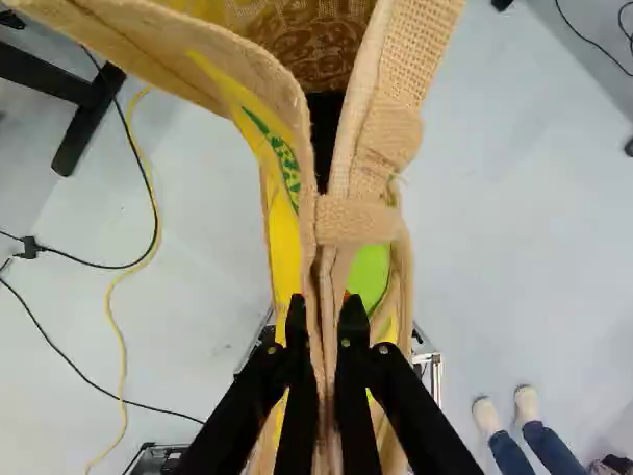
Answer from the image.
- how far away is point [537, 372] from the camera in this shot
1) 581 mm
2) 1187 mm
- 2)
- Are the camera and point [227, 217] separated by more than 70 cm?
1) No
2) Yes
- 2)
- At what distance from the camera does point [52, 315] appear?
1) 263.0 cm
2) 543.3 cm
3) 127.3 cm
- 3)
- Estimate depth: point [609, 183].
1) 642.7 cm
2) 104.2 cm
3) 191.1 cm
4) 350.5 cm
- 2)
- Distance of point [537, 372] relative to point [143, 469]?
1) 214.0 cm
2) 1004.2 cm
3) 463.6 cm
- 1)
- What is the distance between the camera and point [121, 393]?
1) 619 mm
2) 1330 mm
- 2)
